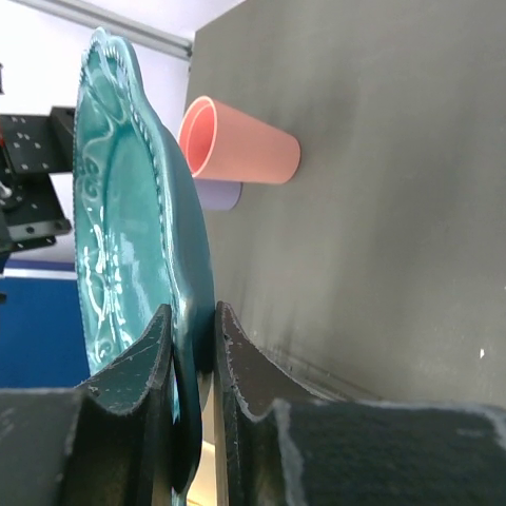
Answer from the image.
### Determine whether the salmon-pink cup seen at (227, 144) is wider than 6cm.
yes

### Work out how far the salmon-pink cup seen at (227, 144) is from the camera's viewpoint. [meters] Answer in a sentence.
The salmon-pink cup seen at (227, 144) sits 0.425m from the camera.

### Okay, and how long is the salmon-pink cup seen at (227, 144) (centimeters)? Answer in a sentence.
The actual length of the salmon-pink cup seen at (227, 144) is close to 14.3cm.

